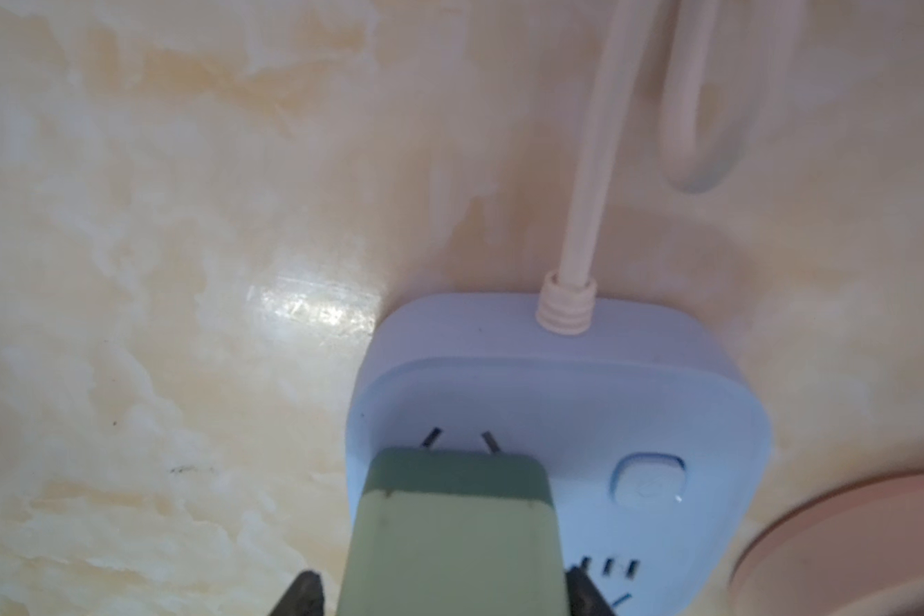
Q1. If the image is revealed gradually from the bottom up, which of the pale blue power strip or the green plug appears first?
A1. the green plug

Q2. With y measured downward from the top of the image, whose center has the lower y number, the green plug or the pale blue power strip?
A2. the pale blue power strip

